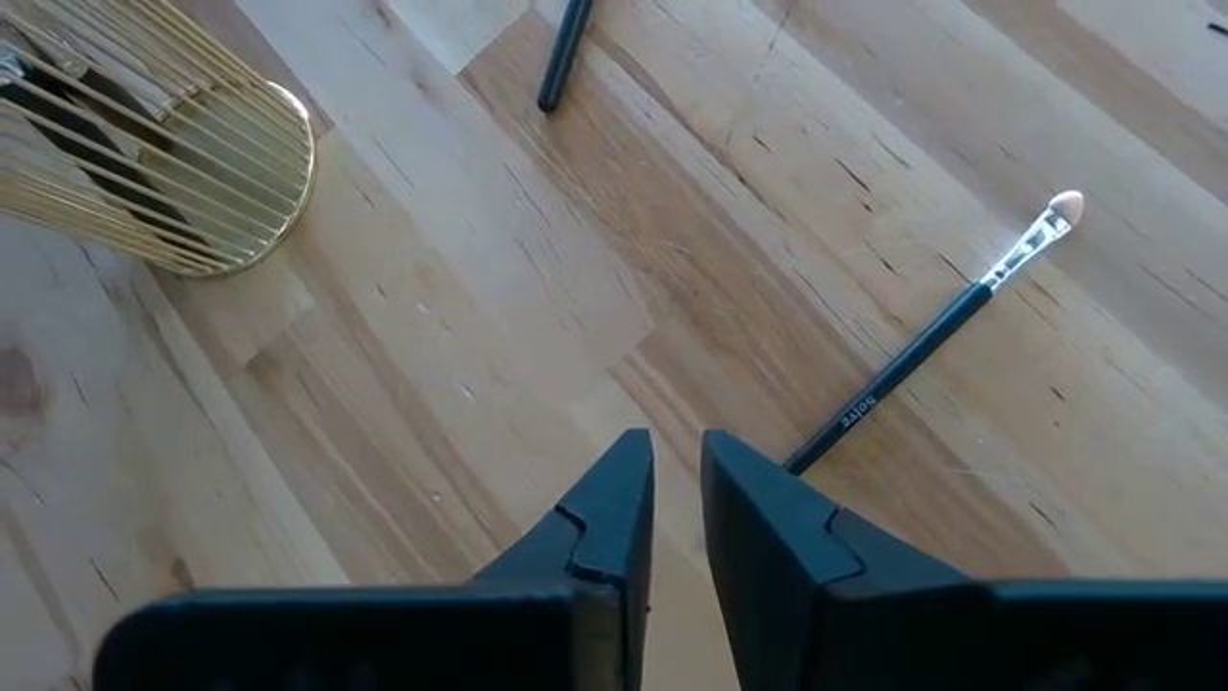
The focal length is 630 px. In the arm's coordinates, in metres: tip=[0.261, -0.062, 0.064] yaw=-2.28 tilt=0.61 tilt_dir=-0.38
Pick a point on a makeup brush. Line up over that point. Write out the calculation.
Makeup brush: at (1060, 219)
Spot straight below the gripper: (720, 464)
Gap right in the image ≈ 0.099 m
Gap up in the image ≈ 0.069 m
Image right, in the arm's axes = (cos(yaw), sin(yaw)) = (cos(-2.28), sin(-2.28)) = (-0.651, -0.759)
Image up, in the arm's axes = (-sin(yaw), cos(yaw)) = (0.759, -0.651)
Move = gap right · image right + gap up · image up = 0.099 · (-0.651, -0.759) + 0.069 · (0.759, -0.651) = (-0.012, -0.120) m
New position = tip + move = (0.261, -0.062) + (-0.012, -0.120) = (0.249, -0.182) m
Length of the move = √((-0.012)² + (-0.120)²) = 0.121 m
Lined up before moving (within 0.02 m)? 0.121 ≥ 0.02, so no
